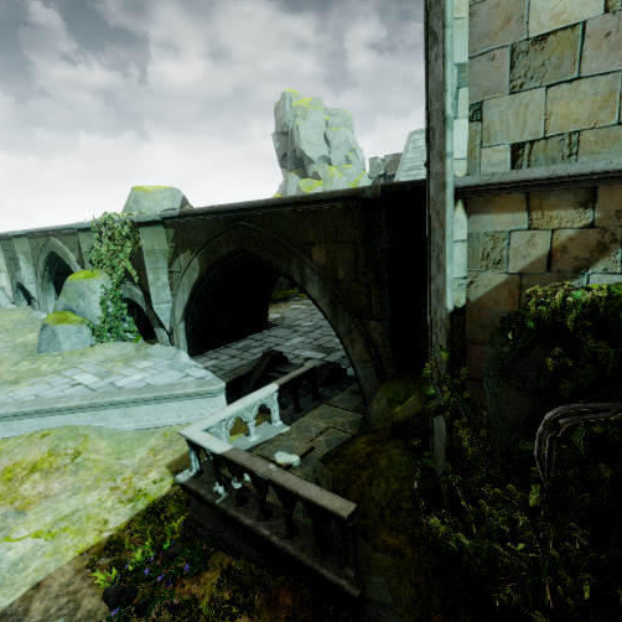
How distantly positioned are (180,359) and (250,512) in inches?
327

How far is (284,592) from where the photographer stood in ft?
19.0

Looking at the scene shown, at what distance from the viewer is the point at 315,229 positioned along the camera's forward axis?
9.15m

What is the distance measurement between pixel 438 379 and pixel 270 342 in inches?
400

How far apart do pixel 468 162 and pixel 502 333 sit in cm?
193

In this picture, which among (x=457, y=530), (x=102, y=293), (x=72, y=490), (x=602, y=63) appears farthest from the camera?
(x=102, y=293)

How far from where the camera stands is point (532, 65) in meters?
3.85

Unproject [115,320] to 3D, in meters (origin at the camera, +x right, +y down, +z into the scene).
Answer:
(-7.81, 0.37, 15.91)

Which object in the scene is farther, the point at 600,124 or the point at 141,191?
the point at 141,191

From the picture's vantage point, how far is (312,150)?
47.7 m

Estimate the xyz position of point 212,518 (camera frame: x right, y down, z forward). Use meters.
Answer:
(-1.77, 3.74, 7.18)

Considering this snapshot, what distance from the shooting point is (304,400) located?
32.8ft

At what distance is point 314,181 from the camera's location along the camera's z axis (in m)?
46.4

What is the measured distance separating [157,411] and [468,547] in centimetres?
925

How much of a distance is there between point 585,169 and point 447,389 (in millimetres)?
2631

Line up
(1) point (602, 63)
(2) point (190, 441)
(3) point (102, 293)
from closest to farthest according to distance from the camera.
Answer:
(1) point (602, 63) → (2) point (190, 441) → (3) point (102, 293)

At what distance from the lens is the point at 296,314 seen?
18910 millimetres

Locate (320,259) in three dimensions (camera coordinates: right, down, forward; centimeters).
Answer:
(22, -121, 927)

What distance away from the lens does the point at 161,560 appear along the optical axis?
684 centimetres

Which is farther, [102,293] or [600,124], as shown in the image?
[102,293]

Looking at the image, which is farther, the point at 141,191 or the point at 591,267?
the point at 141,191

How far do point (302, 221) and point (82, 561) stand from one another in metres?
7.98

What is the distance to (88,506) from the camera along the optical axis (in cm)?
852
